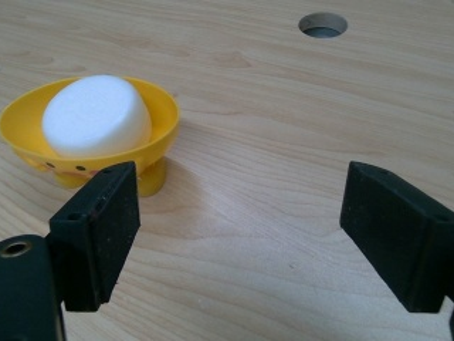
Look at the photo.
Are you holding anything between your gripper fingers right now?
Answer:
No, nothing is held.
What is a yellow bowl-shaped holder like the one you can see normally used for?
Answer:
It is normally used for holding small items, such as a bar of soap.
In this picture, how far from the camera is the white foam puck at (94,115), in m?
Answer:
0.185 m
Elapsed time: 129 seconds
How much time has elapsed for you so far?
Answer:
So far, 129 seconds have elapsed.
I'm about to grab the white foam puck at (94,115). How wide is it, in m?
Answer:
0.065 m
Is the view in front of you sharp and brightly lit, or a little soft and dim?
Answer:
The view is a little soft and grainy, with fairly dim, muted light.
